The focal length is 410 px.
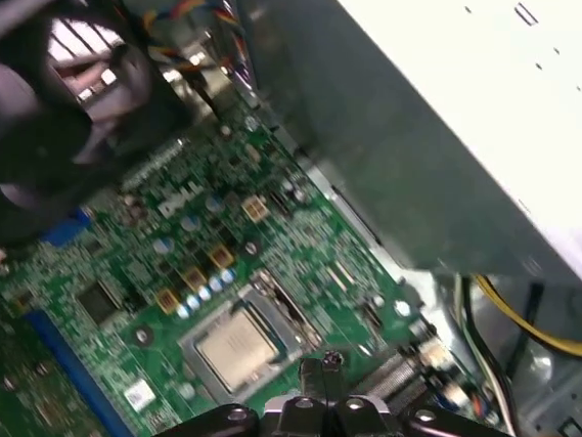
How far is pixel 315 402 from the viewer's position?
0.366 feet

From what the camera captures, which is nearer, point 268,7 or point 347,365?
point 268,7

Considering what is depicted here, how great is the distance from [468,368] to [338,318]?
7.7 cm

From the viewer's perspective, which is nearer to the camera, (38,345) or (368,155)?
(368,155)

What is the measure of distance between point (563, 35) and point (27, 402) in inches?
8.92

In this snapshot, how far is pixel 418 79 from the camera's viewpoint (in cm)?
8.5

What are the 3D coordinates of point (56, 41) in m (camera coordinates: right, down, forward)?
(-0.086, -0.065, 0.148)

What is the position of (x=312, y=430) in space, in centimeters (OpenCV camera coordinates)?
(0.5, 5.1, 9.7)

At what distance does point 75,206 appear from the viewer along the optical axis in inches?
6.95

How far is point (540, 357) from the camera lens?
224 millimetres

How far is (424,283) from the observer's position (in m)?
0.229

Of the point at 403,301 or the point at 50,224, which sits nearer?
the point at 50,224

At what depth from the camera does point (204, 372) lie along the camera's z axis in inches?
8.38

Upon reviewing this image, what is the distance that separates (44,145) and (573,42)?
0.487 feet

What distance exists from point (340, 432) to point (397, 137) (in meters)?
0.080

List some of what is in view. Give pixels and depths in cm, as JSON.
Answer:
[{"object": "big grey box", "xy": [482, 119], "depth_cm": 8.4}, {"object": "cpu", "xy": [238, 347], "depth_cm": 21.3}]

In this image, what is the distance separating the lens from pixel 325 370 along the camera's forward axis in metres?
0.142

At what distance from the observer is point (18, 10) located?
0.287ft
